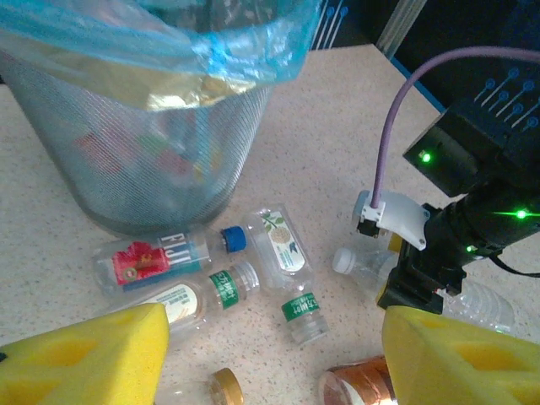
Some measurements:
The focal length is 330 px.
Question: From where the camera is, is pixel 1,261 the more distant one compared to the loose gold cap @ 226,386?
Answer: Yep.

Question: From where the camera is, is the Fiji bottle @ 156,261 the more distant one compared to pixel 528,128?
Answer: Nope.

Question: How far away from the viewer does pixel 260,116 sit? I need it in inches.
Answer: About 13.0 in.

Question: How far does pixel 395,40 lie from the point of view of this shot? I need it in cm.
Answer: About 78.9 cm.

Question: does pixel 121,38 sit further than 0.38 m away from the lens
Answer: Nope.

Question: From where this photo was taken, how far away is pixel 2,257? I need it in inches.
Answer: About 13.9 in.

